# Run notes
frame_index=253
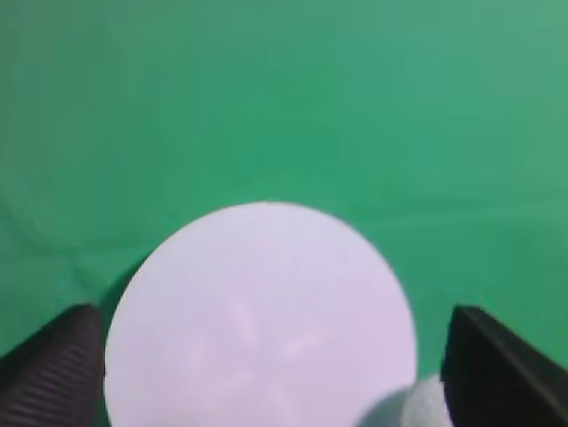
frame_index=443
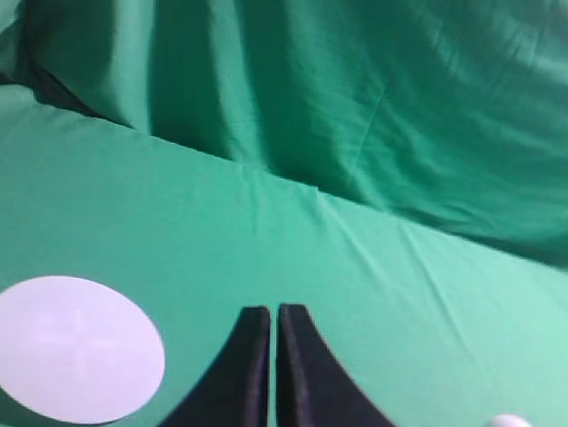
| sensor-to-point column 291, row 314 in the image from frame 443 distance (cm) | 11.1 |
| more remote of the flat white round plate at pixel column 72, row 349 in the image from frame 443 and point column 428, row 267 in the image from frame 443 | point column 428, row 267 in the image from frame 443 |
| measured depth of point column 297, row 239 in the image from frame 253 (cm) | 20.4 |
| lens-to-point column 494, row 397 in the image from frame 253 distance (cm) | 9.9 |
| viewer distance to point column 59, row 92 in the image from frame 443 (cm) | 68.3 |
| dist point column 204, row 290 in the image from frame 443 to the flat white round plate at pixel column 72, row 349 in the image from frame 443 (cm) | 14.0 |
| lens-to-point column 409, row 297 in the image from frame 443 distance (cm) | 60.5 |
